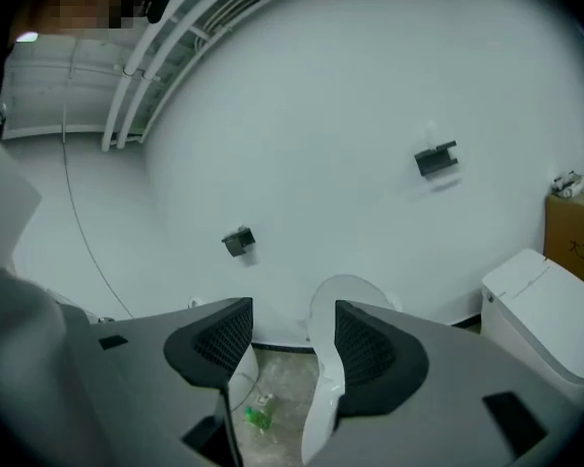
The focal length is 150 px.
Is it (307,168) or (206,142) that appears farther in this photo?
(206,142)

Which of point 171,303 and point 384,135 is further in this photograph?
point 171,303

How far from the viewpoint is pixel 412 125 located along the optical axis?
1.580 feet

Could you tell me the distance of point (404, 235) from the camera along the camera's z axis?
629 mm

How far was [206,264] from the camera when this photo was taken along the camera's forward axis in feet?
3.985

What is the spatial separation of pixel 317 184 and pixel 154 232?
1651 mm

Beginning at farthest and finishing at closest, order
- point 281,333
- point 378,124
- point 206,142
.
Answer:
1. point 281,333
2. point 206,142
3. point 378,124

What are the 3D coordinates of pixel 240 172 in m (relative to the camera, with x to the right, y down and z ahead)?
(-0.305, -0.361, 0.851)

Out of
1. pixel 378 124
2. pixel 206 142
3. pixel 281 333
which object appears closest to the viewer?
pixel 378 124

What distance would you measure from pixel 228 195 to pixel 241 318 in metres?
0.971

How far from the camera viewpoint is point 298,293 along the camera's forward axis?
3.061 feet

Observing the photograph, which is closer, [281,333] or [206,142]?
[206,142]

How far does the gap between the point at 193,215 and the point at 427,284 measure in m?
1.625

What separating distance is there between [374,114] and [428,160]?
1.016 ft

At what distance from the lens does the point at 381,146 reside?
564mm

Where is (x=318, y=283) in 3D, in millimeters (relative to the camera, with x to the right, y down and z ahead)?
(155, 287, 859)

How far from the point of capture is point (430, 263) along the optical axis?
604 mm

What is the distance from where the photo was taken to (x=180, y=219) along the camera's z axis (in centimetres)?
120.8

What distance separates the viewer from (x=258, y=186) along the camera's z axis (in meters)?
0.834

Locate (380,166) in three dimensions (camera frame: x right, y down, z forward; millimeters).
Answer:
(389, -295, 592)

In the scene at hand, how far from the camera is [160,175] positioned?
47.37 inches

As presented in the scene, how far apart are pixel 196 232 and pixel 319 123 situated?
3.851ft

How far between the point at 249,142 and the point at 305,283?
2.878ft
